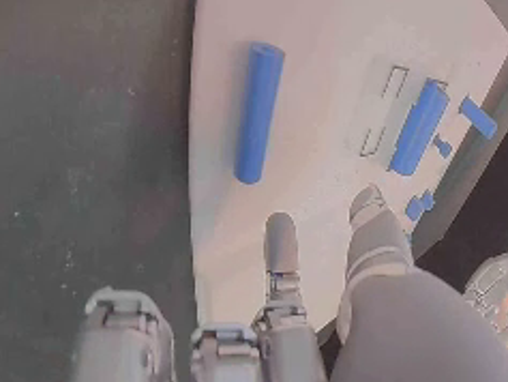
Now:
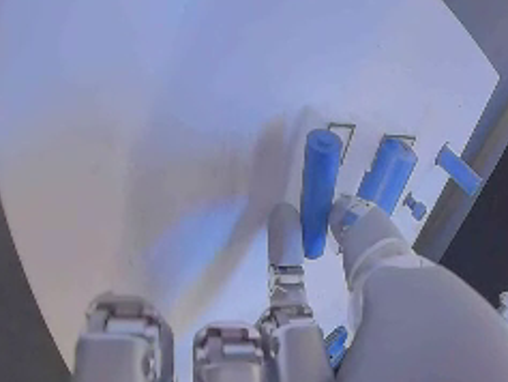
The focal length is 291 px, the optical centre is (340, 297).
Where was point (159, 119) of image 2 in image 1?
[301, 44]
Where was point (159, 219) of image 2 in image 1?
[285, 115]
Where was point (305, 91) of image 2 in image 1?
[380, 41]
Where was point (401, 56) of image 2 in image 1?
[439, 22]
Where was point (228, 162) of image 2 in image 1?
[331, 83]
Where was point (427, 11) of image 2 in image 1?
out of view
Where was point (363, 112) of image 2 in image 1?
[412, 61]
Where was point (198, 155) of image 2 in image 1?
[316, 74]
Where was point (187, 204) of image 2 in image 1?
[303, 108]
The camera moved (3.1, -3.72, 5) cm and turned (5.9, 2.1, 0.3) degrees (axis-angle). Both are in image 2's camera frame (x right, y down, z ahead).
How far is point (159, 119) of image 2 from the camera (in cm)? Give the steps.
Match in image 1: (301, 44)
Lens distortion: too large to triangulate
Estimated depth ≈ 7.0 cm
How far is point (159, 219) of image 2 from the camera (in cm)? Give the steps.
Match in image 1: (285, 115)
Lens distortion: too large to triangulate
Estimated depth ≈ 9.0 cm
